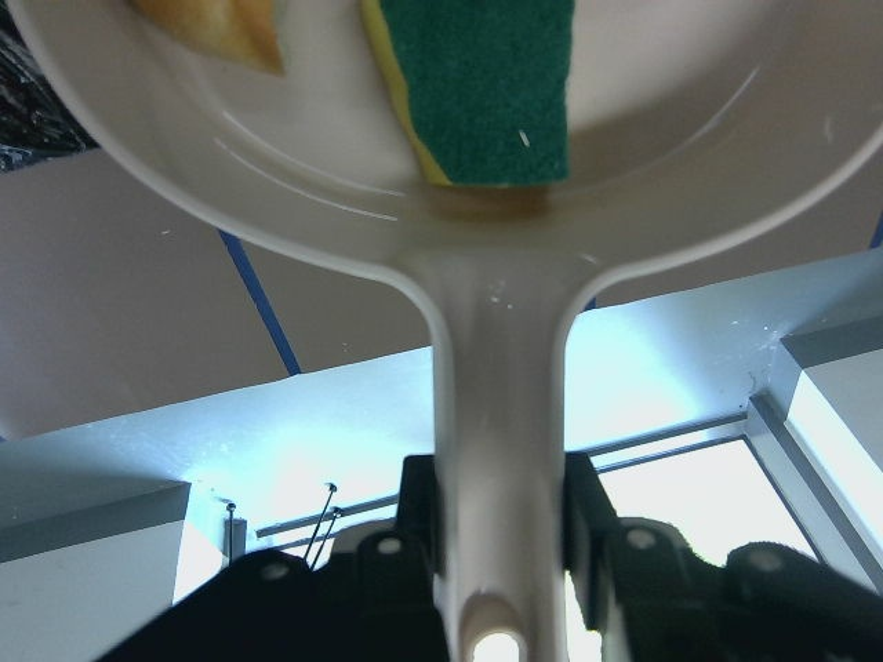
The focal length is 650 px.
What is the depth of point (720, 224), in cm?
15.7
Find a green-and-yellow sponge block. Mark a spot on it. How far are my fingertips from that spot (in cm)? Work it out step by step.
Where the fingertips would meet: at (499, 485), depth ≈ 15.9 cm
Green-and-yellow sponge block: at (476, 69), depth ≈ 18.3 cm
Forward = object depth - fingertip depth = 18.3 - 15.9 = 2.4 cm
Right of the fingertips ≈ -0.5 cm
Down from the fingertips ≈ -11.2 cm
Total distance = √(forward² + right² + down²) = √(2.4² + (-0.5)² + (-11.2)²) = 11.5 cm
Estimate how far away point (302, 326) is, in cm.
47.8
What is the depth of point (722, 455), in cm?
209.9
